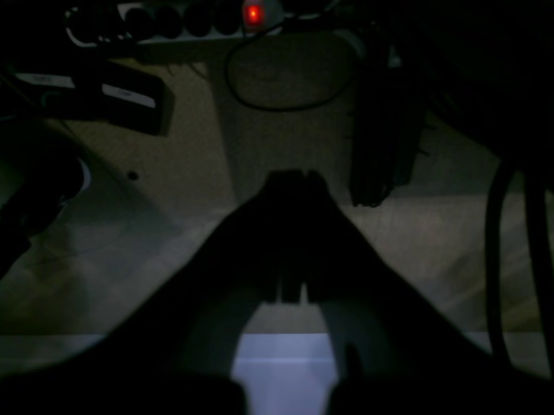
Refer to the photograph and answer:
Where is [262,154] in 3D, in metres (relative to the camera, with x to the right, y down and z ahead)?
(-0.029, -0.114, 0.674)

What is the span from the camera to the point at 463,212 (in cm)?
78.4

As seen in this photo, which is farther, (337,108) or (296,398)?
(296,398)

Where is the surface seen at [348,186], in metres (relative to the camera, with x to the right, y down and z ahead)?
(0.165, -0.049, 0.717)

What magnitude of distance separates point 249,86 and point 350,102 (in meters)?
0.194

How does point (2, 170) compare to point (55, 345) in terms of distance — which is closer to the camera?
point (2, 170)

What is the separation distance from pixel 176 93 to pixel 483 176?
70.0cm

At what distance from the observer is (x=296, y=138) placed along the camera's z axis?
25.49 inches

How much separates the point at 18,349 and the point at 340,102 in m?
1.338

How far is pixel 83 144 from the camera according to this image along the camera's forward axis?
0.675 meters

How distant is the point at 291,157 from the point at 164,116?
26.8 centimetres

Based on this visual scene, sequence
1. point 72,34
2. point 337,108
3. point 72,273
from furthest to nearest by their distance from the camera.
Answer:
1. point 72,273
2. point 337,108
3. point 72,34

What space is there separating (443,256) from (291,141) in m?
0.576

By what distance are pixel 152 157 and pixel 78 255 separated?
1.421ft

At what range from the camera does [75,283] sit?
38.74 inches

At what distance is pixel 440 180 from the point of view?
2.379 feet

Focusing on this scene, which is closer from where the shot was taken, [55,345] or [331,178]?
[331,178]

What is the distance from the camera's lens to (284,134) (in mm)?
643

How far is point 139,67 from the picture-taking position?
56.4 centimetres

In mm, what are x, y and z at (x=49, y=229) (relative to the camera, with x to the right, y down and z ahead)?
(-593, 57, 836)

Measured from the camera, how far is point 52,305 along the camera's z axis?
3.484 ft

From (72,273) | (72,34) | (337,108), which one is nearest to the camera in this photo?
(72,34)

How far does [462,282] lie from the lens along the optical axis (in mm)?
950
